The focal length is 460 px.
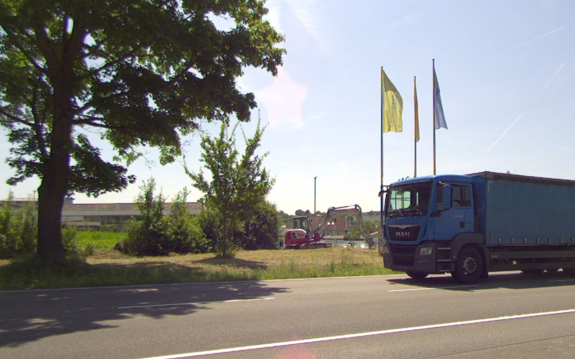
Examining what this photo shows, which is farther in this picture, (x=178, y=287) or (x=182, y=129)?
(x=182, y=129)

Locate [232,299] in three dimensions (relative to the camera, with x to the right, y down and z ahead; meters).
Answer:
(-1.07, 2.24, 8.77)

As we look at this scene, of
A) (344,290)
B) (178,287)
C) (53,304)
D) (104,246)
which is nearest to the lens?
(53,304)

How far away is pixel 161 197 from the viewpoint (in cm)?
3126

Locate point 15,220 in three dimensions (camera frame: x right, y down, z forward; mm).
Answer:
(-13932, 2045, 23970)

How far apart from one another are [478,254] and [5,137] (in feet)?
46.4

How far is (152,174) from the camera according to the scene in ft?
99.7

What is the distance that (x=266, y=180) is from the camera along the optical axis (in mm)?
19961

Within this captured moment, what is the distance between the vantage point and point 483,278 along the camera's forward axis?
12.9m

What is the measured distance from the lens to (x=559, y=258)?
1446 cm

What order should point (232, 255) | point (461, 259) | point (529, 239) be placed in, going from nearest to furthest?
1. point (461, 259)
2. point (529, 239)
3. point (232, 255)

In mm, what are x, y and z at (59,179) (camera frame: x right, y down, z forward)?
(-7263, 32, 14938)

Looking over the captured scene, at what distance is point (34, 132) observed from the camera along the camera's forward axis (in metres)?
15.1

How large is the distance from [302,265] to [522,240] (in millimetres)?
7113

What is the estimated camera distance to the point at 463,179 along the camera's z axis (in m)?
13.0

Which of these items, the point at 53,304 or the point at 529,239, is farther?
the point at 529,239

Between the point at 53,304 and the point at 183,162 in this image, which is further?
the point at 183,162

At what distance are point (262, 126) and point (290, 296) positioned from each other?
12840 millimetres

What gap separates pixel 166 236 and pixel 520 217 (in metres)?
22.6

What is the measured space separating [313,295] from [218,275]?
17.3 ft

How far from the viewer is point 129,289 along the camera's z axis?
1038 centimetres

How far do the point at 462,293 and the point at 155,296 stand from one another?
6.45 meters

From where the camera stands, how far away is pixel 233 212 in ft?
69.9
